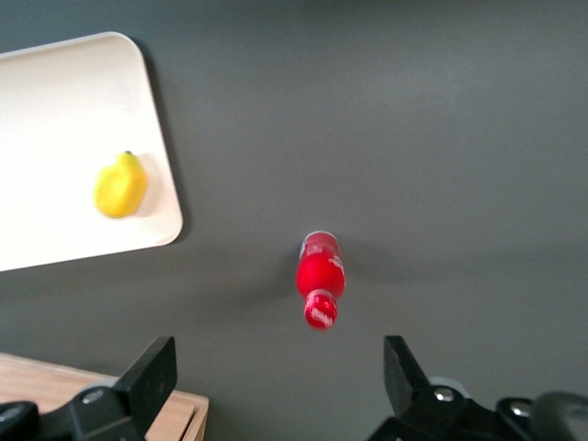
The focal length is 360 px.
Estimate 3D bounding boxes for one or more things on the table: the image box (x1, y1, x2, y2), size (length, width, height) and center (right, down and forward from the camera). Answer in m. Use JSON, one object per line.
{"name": "red bottle", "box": [296, 231, 345, 330], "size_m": [0.042, 0.037, 0.197], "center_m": [0.026, 0.047, 0.369]}

